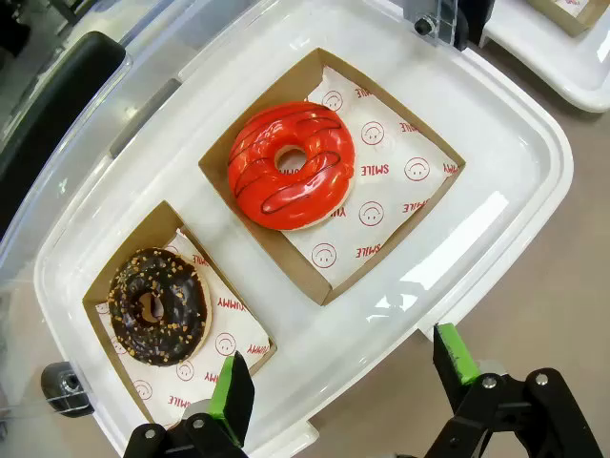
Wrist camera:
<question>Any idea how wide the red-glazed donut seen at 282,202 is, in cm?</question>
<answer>8.7 centimeters.</answer>
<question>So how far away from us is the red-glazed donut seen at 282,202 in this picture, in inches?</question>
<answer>8.8 inches.</answer>
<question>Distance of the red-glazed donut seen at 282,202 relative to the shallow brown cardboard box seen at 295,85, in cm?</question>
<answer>10.0 centimeters.</answer>
